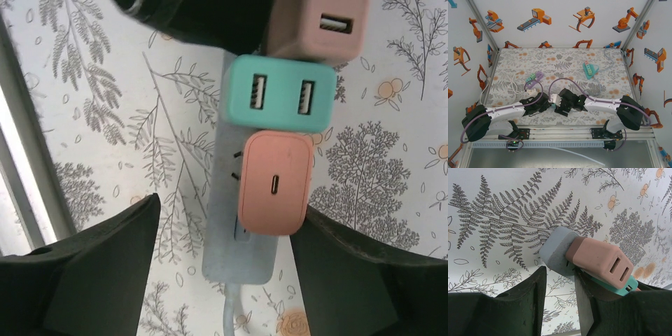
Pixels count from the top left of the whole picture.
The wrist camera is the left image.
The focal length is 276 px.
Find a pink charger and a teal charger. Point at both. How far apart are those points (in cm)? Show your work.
Pink charger: pixel (315, 28), depth ~ 9.3 cm
Teal charger: pixel (281, 94), depth ~ 10.0 cm
Gap across the image ~ 2.4 cm
Depth gap = 10.0 - 9.3 = 0.7 cm
Straight-line distance = sqrt(gap across the image**2 + depth gap**2) = sqrt(2.4**2 + 0.7**2) = 2.5 cm
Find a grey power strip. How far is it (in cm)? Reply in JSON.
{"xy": [223, 242], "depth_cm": 15.9}
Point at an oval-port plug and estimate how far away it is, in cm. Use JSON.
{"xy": [276, 183], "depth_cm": 11.2}
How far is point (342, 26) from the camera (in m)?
0.096
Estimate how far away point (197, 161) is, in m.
0.179
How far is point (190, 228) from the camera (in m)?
0.188
